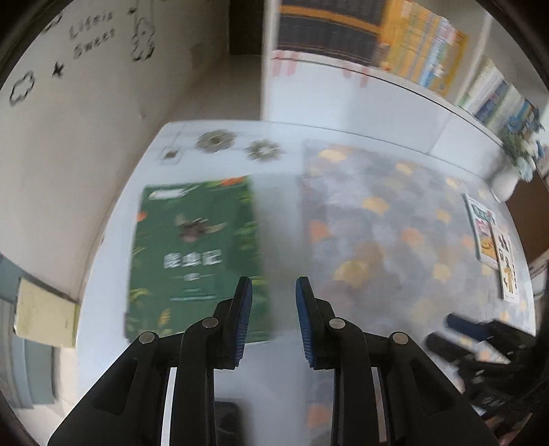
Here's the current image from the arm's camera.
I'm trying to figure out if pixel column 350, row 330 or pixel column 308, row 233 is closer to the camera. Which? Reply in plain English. Pixel column 350, row 330 is closer to the camera.
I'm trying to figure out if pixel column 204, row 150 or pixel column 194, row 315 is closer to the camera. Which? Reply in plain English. Pixel column 194, row 315 is closer to the camera.
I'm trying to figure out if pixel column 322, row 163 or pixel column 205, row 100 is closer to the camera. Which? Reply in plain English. Pixel column 322, row 163 is closer to the camera.
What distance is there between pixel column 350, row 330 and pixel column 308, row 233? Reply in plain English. About 23.4 cm apart.
